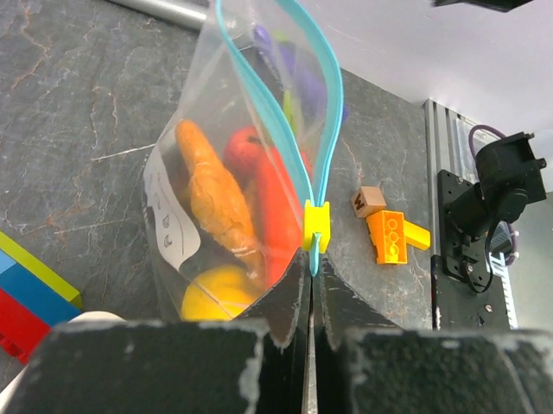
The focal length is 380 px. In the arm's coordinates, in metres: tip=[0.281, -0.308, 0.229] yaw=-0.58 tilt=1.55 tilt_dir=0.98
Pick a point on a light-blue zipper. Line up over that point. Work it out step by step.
Light-blue zipper: pixel (312, 260)
Going straight down, the gripper lands at: (221, 382)
Gap right in the image ≈ -0.008 m (as if seen from straight overhead; perspective puts the point's pixel right of the landing spot)
Gap up in the image ≈ -0.015 m (as if seen from straight overhead; perspective puts the point's pixel above the landing spot)
Image right, in the arm's axes = (cos(yaw), sin(yaw)) = (cos(-0.58), sin(-0.58)) = (0.836, -0.548)
Image up, in the arm's axes = (-sin(yaw), cos(yaw)) = (0.548, 0.836)
Move = gap right · image right + gap up · image up = -0.008 · (0.836, -0.548) + (-0.015) · (0.548, 0.836) = (-0.015, -0.008) m
Goal = tip + move = (0.281, -0.308) + (-0.015, -0.008) = (0.266, -0.316) m
Distance to move = √((-0.015)² + (-0.008)²) = 0.017 m
Lined up already (within 0.02 m)? 0.017 < 0.02, so yes
